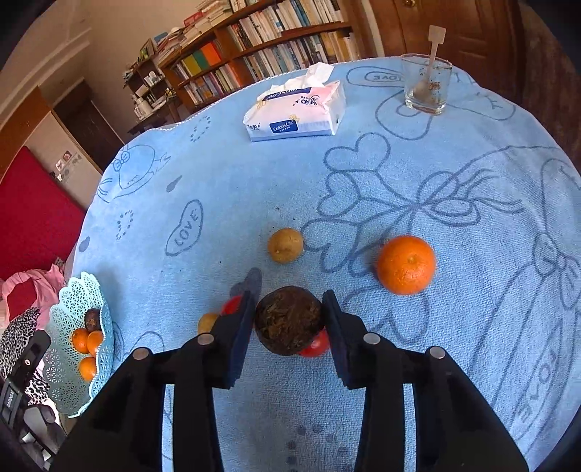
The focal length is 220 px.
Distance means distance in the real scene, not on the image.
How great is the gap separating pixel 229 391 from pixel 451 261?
0.630 feet

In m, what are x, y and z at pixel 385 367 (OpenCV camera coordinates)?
(0.032, 0.042, 0.059)

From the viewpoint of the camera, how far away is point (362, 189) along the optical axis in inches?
7.57

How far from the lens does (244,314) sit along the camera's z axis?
9.5cm

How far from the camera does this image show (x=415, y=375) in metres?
0.060

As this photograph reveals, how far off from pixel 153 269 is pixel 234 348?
0.726 ft

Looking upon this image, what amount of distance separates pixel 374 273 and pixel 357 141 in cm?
15.5

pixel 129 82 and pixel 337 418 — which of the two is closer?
pixel 337 418

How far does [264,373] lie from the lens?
0.139 metres

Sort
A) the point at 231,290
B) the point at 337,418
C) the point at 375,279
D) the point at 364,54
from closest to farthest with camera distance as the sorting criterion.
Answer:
the point at 337,418
the point at 375,279
the point at 231,290
the point at 364,54

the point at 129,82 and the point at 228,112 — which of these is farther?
the point at 129,82

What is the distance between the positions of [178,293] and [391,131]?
29.5 cm

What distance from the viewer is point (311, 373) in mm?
130

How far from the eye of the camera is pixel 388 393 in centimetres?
4.9

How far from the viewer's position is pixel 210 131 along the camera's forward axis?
0.389m

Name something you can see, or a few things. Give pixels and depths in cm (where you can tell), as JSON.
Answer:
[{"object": "glossy plastic-wrapped paper tissue pack", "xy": [296, 110], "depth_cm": 23.7}, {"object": "clear glass tumbler", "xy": [426, 82]}]

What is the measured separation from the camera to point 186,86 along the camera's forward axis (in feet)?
4.836

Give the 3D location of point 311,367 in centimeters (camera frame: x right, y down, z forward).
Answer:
(1.5, 8.6, 13.2)
